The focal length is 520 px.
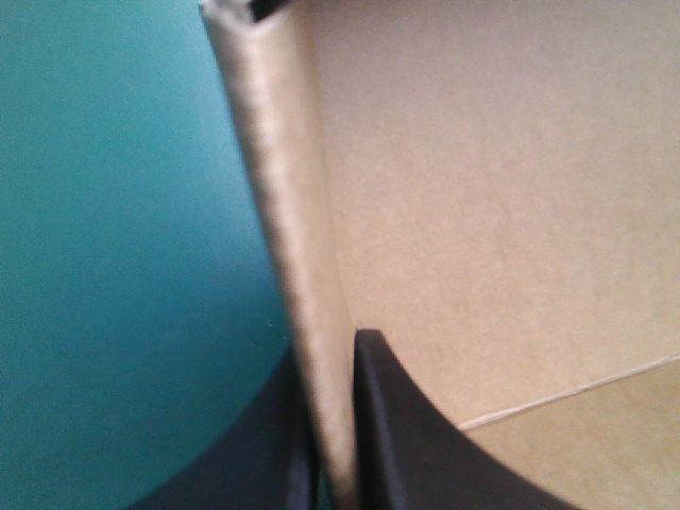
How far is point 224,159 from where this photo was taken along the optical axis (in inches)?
10.45

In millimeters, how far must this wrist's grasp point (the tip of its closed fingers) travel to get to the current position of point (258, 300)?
150

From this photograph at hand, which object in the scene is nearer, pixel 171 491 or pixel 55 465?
pixel 171 491

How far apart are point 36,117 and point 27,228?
55 mm

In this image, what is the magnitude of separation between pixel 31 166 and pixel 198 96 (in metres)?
0.086

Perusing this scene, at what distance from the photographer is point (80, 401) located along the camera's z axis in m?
0.256

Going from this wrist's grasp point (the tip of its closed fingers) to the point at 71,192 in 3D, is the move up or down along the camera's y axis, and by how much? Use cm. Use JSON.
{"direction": "up", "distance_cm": 4.9}

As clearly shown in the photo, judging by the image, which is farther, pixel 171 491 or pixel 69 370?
pixel 69 370

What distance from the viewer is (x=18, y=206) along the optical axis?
25.5 cm

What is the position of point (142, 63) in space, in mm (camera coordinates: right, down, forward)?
(-96, -83, 265)

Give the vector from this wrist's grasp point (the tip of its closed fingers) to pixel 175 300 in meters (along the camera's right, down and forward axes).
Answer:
(-0.081, 0.004, 0.141)

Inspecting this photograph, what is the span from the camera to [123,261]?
25.9 cm

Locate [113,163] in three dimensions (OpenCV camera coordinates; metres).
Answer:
(-0.109, -0.032, 0.260)

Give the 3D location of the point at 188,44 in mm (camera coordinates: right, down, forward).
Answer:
(-74, -93, 268)

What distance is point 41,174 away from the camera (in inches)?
10.09

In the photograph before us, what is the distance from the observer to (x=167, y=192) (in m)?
0.262

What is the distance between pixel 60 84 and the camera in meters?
0.260

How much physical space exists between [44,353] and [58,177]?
8.5 cm

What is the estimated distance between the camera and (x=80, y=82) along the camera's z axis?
26.1cm

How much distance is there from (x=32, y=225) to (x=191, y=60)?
0.112 m

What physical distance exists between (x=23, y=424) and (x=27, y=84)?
16.4 cm

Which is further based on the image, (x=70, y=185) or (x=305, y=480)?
(x=70, y=185)

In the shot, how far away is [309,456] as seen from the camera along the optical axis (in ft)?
0.233

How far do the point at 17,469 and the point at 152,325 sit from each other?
9.1 cm

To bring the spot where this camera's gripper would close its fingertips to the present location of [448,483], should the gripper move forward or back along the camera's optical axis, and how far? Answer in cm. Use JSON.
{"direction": "back", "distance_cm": 5.8}
